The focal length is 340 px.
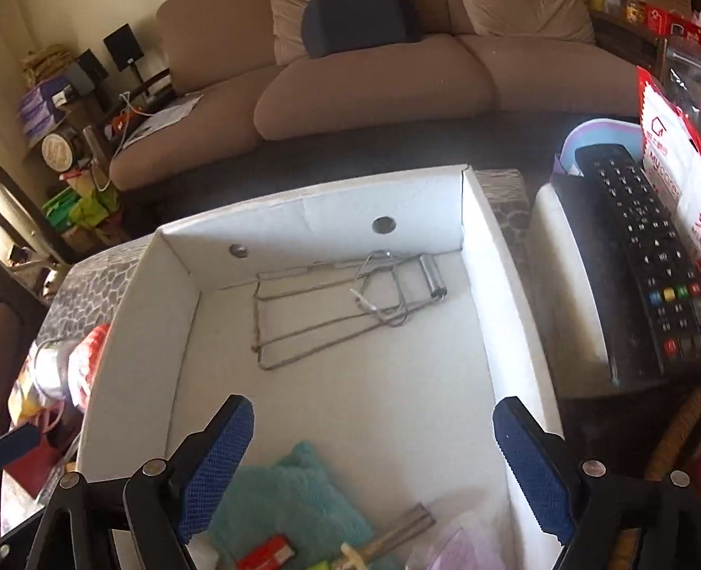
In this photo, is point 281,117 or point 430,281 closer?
point 430,281

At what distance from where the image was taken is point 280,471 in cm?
21.1

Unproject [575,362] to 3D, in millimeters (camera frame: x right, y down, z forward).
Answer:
(144, 48, 178)

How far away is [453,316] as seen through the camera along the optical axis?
28.6 centimetres

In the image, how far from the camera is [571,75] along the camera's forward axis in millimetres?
639

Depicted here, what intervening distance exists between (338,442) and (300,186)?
0.812m

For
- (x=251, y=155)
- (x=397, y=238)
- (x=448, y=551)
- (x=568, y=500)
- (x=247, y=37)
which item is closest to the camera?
(x=568, y=500)

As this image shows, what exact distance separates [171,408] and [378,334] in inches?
8.54

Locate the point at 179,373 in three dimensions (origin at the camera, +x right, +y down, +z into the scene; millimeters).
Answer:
(-180, 90, 312)

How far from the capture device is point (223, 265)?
0.345m

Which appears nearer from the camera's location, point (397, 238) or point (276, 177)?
point (397, 238)

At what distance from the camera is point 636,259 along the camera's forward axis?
146 mm

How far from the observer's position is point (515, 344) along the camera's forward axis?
6.76 inches

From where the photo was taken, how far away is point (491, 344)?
0.781 ft

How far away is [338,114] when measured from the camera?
2.535 feet

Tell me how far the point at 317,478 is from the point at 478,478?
0.381ft

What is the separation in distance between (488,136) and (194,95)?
3.504 feet
